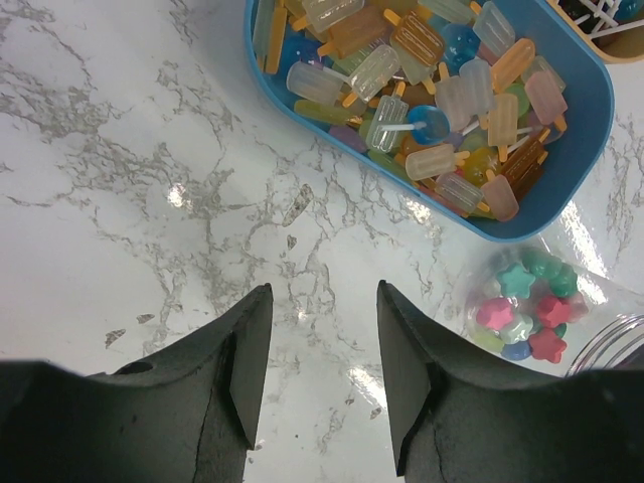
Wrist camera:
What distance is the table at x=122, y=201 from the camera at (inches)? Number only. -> 8
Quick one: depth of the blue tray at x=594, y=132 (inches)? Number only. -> 8
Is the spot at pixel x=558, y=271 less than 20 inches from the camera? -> Yes.
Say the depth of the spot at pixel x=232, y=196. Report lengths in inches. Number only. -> 8
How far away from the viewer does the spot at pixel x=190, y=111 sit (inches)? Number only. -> 8
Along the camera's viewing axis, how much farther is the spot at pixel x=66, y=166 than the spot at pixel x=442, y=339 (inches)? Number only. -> 4
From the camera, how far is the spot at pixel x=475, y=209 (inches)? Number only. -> 9
